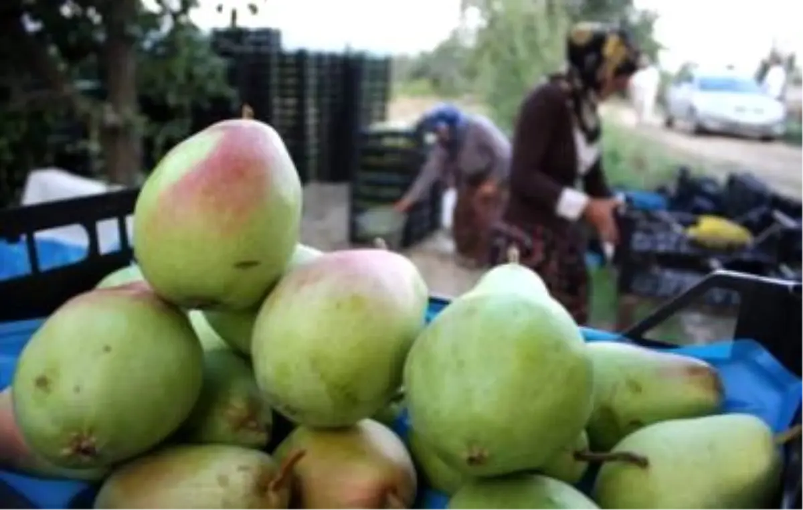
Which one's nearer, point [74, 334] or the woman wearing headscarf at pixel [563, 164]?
point [74, 334]
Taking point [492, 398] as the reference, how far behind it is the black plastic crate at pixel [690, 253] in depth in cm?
252
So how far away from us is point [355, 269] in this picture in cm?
245
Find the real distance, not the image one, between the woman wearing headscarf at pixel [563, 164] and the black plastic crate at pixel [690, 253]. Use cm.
61
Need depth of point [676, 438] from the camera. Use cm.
245
